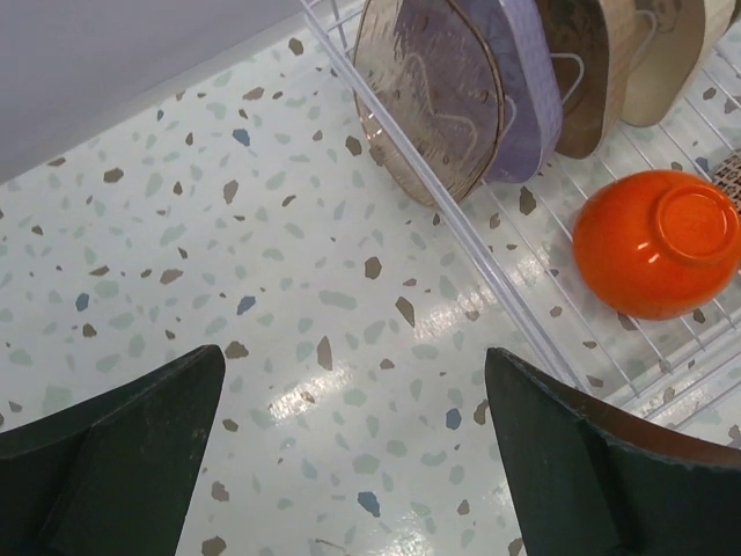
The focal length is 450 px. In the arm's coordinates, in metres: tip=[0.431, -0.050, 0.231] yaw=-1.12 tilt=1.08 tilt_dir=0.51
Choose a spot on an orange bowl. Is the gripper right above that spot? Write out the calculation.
Orange bowl: pixel (657, 238)
Where the gripper would land: (392, 377)
Gap right in the picture ~ 0.174 m
Gap up in the picture ~ 0.084 m
Picture right, in the arm's axes = (cos(yaw), sin(yaw)) = (cos(-1.12), sin(-1.12)) = (0.436, -0.900)
Picture up, in the arm's axes = (-sin(yaw), cos(yaw)) = (0.900, 0.436)
Move = gap right * picture right + gap up * picture up = 0.174 * (0.436, -0.900) + 0.084 * (0.900, 0.436) = (0.151, -0.120) m
New position = tip + move = (0.431, -0.050) + (0.151, -0.120) = (0.582, -0.170) m
Length of the move = sqrt(0.151**2 + (-0.120)**2) = 0.193 m
Lined up (within 0.02 m)? 0.193 >= 0.02, so no
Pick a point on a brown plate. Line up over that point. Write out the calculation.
Brown plate: pixel (423, 58)
Where the gripper would land: (392, 377)
Gap right in the picture ~ 0.028 m
Gap up in the picture ~ 0.210 m
Picture right, in the arm's axes = (cos(yaw), sin(yaw)) = (cos(-1.12), sin(-1.12)) = (0.436, -0.900)
Picture up, in the arm's axes = (-sin(yaw), cos(yaw)) = (0.900, 0.436)
Move = gap right * picture right + gap up * picture up = 0.028 * (0.436, -0.900) + 0.210 * (0.900, 0.436) = (0.201, 0.066) m
New position = tip + move = (0.431, -0.050) + (0.201, 0.066) = (0.632, 0.016) m
Length of the move = sqrt(0.201**2 + 0.066**2) = 0.212 m
Already lined up (within 0.02 m)? 0.212 >= 0.02, so no
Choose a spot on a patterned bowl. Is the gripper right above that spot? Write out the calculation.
Patterned bowl: pixel (511, 26)
Where the gripper would land: (392, 377)
Gap right in the picture ~ 0.074 m
Gap up in the picture ~ 0.178 m
Picture right, in the arm's axes = (cos(yaw), sin(yaw)) = (cos(-1.12), sin(-1.12)) = (0.436, -0.900)
Picture up, in the arm's axes = (-sin(yaw), cos(yaw)) = (0.900, 0.436)
Move = gap right * picture right + gap up * picture up = 0.074 * (0.436, -0.900) + 0.178 * (0.900, 0.436) = (0.192, 0.011) m
New position = tip + move = (0.431, -0.050) + (0.192, 0.011) = (0.623, -0.039) m
Length of the move = sqrt(0.192**2 + 0.011**2) = 0.192 m
Lined up (within 0.02 m)? 0.192 >= 0.02, so no
